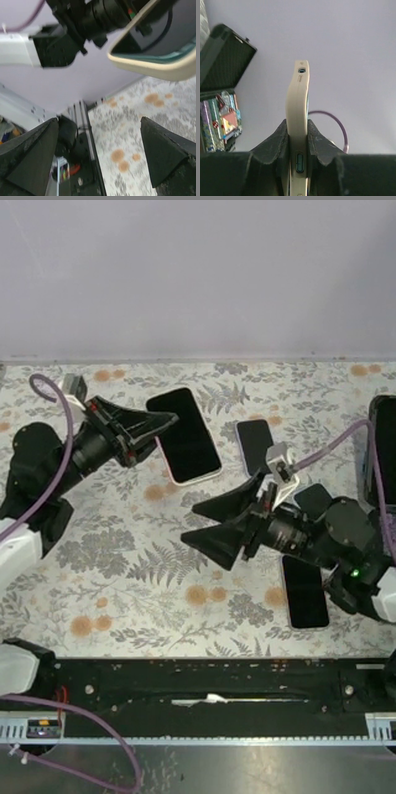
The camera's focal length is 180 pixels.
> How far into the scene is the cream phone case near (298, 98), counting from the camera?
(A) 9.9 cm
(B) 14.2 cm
(A) 9.9 cm
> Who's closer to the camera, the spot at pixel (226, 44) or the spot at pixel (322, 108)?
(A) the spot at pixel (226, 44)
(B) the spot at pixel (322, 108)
(A) the spot at pixel (226, 44)
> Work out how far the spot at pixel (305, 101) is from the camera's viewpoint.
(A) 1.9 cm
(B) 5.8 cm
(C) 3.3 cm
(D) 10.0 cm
(D) 10.0 cm
